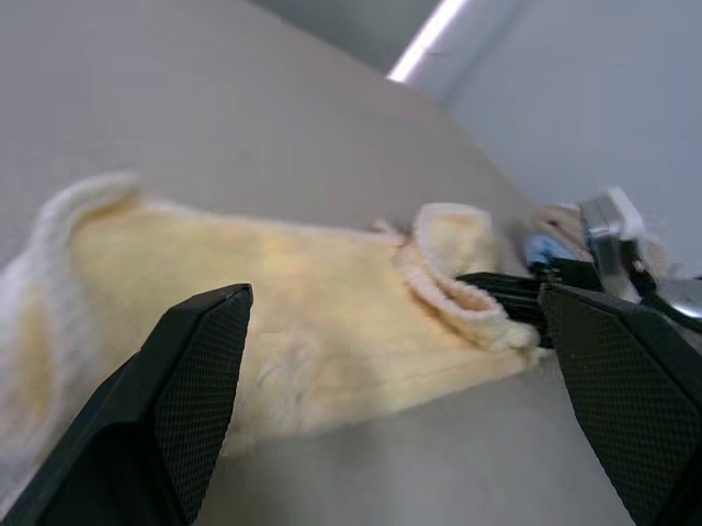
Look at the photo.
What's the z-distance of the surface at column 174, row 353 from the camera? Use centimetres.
6.7 cm.

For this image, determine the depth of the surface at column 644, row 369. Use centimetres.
6.8 cm.

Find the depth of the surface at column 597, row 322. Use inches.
3.2 in.

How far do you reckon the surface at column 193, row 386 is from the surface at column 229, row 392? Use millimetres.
21 mm.

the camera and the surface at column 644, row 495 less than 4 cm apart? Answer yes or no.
No.

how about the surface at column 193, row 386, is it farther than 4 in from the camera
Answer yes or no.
No.

